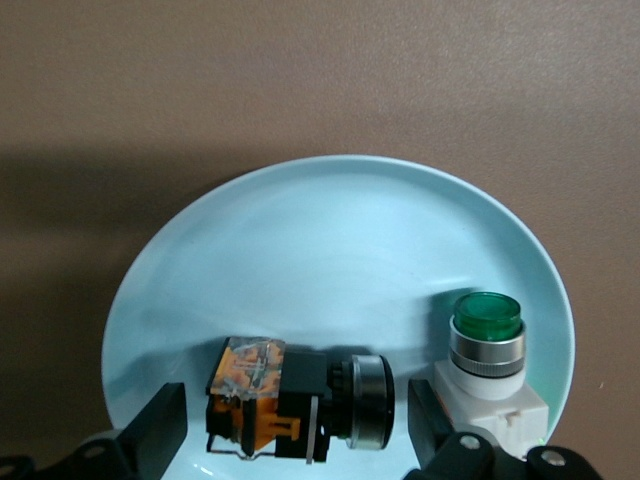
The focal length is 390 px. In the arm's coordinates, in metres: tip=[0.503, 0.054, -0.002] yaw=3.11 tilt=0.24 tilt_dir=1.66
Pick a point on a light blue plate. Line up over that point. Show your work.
Light blue plate: at (321, 252)
Where the gripper would land: (298, 390)
Offset right in the picture ≈ 0.011 m
Offset up in the picture ≈ 0.060 m
Picture right, in the arm's axes = (cos(yaw), sin(yaw)) = (cos(3.11), sin(3.11)) = (-1.000, 0.032)
Picture up, in the arm's axes = (-sin(yaw), cos(yaw)) = (-0.032, -1.000)
Move = offset right × picture right + offset up × picture up = 0.011 × (-1.000, 0.032) + 0.060 × (-0.032, -1.000) = (-0.013, -0.060) m
New position = tip + move = (0.503, 0.054) + (-0.013, -0.060) = (0.490, -0.006) m
Length of the move = √((-0.013)² + (-0.060)²) = 0.061 m
Already lined up (within 0.02 m)? 0.061 ≥ 0.02, so no
